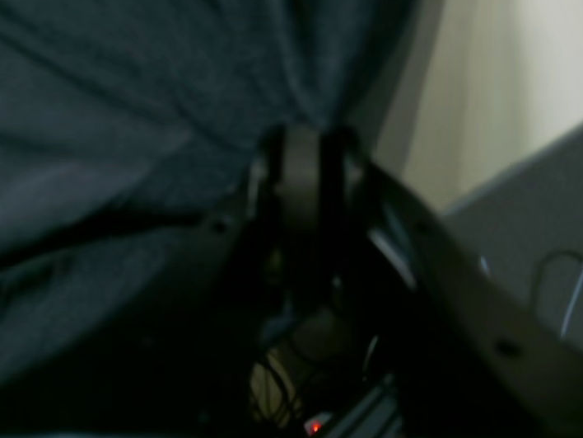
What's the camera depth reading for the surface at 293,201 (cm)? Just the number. 9.7
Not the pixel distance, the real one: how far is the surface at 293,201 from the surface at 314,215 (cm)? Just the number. 0.5
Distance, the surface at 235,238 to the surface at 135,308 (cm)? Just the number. 2.2
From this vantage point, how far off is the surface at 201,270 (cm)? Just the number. 7.6
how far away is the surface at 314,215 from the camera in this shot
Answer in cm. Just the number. 9.6
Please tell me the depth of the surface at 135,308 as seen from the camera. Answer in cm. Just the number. 6.8
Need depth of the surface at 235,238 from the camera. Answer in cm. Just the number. 8.3
